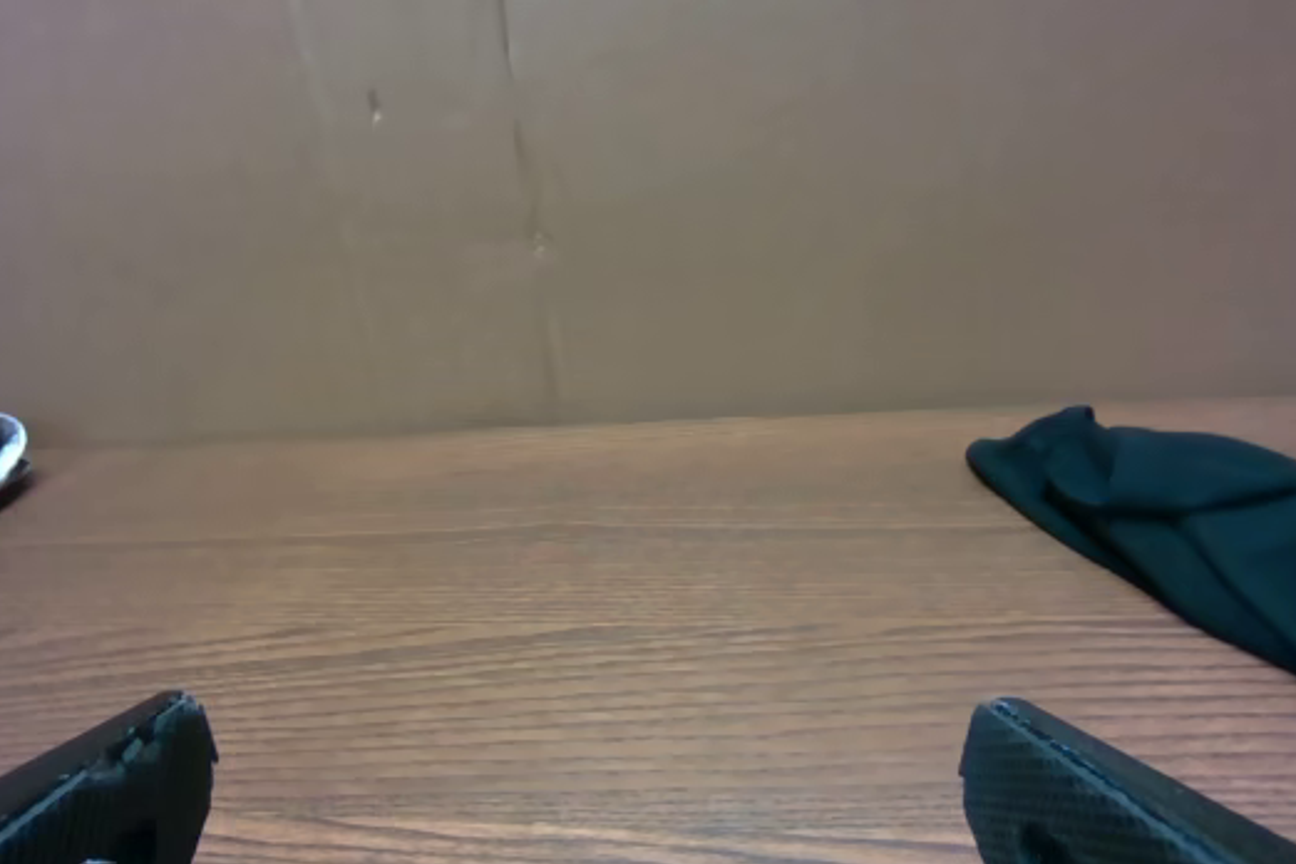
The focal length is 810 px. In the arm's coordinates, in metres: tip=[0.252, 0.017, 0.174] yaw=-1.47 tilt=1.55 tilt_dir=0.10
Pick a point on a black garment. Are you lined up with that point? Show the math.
Black garment: at (1242, 532)
Going straight down, the gripper lands: below the image
Error right in the image ≈ 0.289 m
Error up in the image ≈ 0.246 m
Image right, in the arm's axes = (cos(yaw), sin(yaw)) = (cos(-1.47), sin(-1.47)) = (0.101, -0.995)
Image up, in the arm's axes = (-sin(yaw), cos(yaw)) = (0.995, 0.101)
Move = error right × image right + error up × image up = 0.289 × (0.101, -0.995) + 0.246 × (0.995, 0.101) = (0.274, -0.263) m
Target = tip + move = (0.252, 0.017) + (0.274, -0.263) = (0.526, -0.246) m
Distance to move = √(0.274² + (-0.263)²) = 0.380 m
Lined up (within 0.02 m)? 0.380 ≥ 0.02, so no
